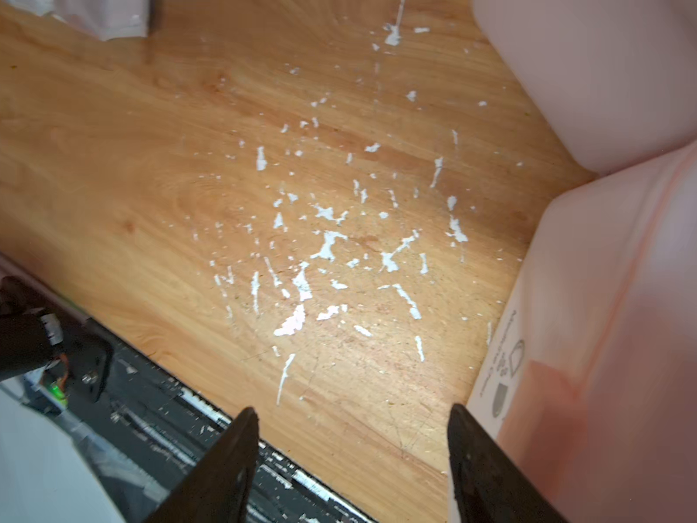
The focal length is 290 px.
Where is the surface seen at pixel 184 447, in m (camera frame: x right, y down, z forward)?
(-0.175, 0.185, 0.321)

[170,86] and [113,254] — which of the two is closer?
[170,86]

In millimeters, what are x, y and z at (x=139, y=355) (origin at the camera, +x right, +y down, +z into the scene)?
(-233, 97, 334)

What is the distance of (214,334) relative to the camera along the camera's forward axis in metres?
0.297

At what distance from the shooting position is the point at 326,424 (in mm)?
264

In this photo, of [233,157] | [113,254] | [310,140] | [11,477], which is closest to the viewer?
[310,140]

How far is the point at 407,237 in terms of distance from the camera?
8.98 inches

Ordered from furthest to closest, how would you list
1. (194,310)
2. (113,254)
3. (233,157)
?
(113,254), (194,310), (233,157)

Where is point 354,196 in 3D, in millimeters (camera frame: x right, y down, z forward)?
(5, -50, 239)

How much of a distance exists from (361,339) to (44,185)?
427mm

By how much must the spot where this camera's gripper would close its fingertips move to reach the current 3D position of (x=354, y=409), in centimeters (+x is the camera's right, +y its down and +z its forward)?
(0.3, 6.9, 15.8)

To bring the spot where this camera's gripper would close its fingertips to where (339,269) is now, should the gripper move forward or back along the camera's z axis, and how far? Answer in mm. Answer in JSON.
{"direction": "forward", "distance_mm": 152}

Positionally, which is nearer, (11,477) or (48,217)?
(48,217)

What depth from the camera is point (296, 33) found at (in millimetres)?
244

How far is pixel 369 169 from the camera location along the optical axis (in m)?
0.233

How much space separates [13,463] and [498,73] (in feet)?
2.391

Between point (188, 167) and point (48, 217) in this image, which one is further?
point (48, 217)

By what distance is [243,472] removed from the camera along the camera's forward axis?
85mm

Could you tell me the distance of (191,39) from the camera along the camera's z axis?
0.279 metres

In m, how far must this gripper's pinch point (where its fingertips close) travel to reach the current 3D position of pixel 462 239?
0.158

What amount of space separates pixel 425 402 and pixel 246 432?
0.599 feet

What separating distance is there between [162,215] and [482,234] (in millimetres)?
307

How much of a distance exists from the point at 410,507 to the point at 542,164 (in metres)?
0.268

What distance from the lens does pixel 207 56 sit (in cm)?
27.4

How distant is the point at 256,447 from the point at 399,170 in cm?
19.1

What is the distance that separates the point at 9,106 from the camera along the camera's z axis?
1.232ft

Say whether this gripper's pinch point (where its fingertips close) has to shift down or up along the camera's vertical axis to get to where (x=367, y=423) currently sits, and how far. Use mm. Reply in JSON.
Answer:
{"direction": "down", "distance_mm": 79}
